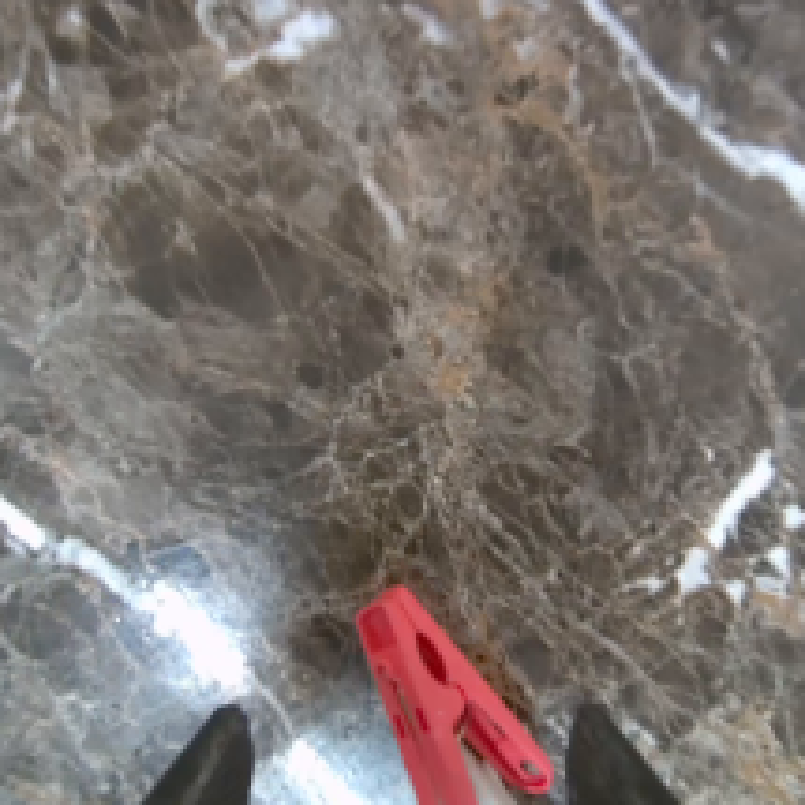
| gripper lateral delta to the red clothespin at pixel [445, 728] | 0.008m to the right |
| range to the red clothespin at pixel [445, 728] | 0.106m |
